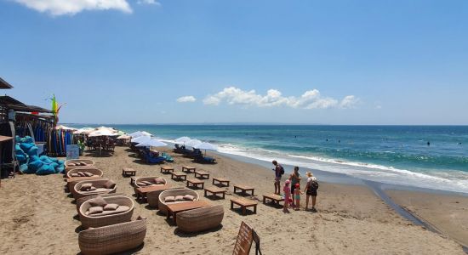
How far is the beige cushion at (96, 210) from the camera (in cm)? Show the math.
Edges: (88, 211), (103, 209)
True size: about 38.0 cm
Size in pixels = sqrt((103 - 88)^2 + (211 - 209)^2) = 15 px
Focal length: about 300 px
Distance = focal length * true size / size in pixels = 300 * 38.0 / 15 = 760.0 cm
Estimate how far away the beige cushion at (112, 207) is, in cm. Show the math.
Edges: (103, 207), (118, 206)
True size: about 37.7 cm
Size in pixels = sqrt((118 - 103)^2 + (207 - 206)^2) = 15 px
Distance = focal length * true size / size in pixels = 300 * 37.7 / 15 = 754.0 cm
